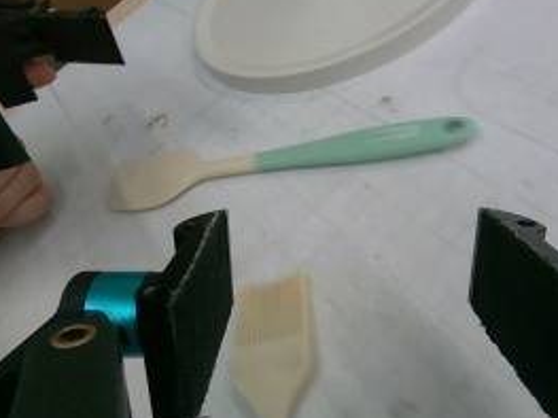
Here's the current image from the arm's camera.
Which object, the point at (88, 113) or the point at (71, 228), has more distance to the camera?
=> the point at (88, 113)
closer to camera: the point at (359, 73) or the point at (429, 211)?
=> the point at (429, 211)
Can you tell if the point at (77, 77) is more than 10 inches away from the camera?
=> yes
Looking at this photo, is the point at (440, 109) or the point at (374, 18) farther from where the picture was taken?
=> the point at (374, 18)
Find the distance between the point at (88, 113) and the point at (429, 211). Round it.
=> about 11 inches
